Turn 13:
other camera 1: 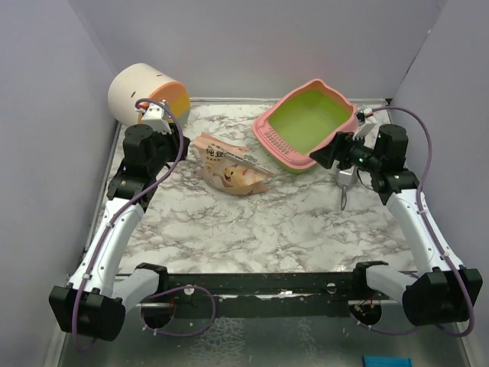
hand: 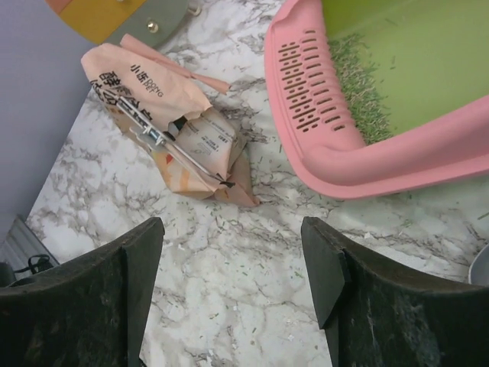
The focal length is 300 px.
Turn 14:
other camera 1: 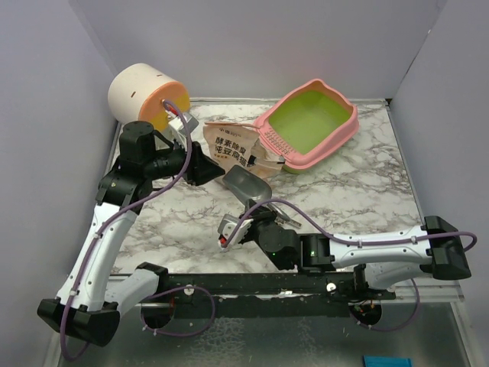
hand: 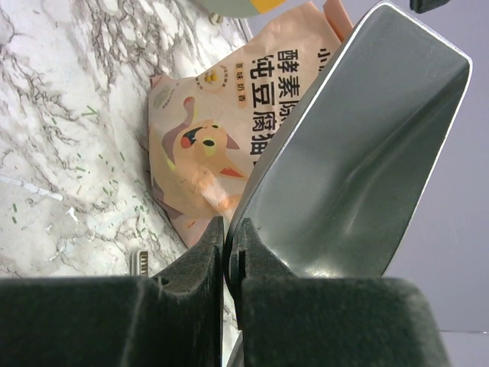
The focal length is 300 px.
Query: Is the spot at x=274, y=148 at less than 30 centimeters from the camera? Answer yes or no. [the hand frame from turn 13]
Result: No.
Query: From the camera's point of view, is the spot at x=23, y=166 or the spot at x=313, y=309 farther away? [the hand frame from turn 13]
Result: spot at x=23, y=166
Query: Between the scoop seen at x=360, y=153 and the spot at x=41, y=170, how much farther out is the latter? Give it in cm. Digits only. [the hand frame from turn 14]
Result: 14.4
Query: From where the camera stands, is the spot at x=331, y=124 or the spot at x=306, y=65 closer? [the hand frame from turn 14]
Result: spot at x=331, y=124
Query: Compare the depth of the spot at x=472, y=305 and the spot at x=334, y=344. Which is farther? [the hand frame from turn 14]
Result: spot at x=472, y=305
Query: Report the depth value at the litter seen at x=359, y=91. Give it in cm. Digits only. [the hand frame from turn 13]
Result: 38.2
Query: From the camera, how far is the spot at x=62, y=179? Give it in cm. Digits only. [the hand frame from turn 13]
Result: 69.7
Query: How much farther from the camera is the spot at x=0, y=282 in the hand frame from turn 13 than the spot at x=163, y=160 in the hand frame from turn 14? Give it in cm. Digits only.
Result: 13.8
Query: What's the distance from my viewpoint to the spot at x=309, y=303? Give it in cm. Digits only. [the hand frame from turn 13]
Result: 35.2
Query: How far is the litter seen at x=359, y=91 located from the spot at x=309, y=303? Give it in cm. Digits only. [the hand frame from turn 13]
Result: 26.9
